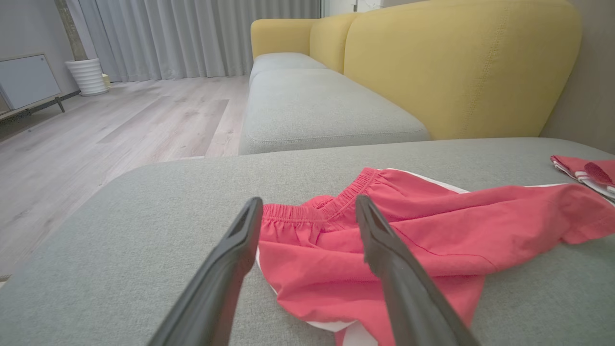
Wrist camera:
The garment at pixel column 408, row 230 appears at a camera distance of 9.1 inches.
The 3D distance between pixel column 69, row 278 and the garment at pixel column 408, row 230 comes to 13.8 inches.
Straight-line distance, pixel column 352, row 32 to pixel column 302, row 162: 49.6 inches.
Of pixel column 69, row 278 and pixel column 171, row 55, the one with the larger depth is pixel column 171, row 55.
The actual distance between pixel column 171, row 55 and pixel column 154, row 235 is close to 149.3 inches.
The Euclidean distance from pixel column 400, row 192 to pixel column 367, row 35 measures 45.5 inches.
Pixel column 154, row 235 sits 10.8 inches from the camera.
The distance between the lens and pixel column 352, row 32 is 52.4 inches.
